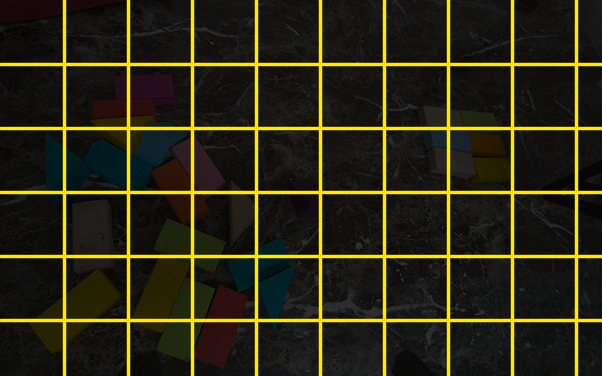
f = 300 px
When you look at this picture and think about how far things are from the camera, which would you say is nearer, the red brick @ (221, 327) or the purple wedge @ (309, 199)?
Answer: The red brick
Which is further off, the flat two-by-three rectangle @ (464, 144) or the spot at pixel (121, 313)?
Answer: The flat two-by-three rectangle @ (464, 144)
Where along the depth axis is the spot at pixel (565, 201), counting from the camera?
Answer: 354 millimetres
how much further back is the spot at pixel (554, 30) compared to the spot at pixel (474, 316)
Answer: 277 millimetres
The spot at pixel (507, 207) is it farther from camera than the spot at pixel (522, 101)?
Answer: No
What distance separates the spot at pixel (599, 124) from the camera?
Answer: 569 millimetres
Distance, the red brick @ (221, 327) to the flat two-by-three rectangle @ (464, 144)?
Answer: 380 millimetres
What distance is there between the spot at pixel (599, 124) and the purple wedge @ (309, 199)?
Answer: 569 millimetres
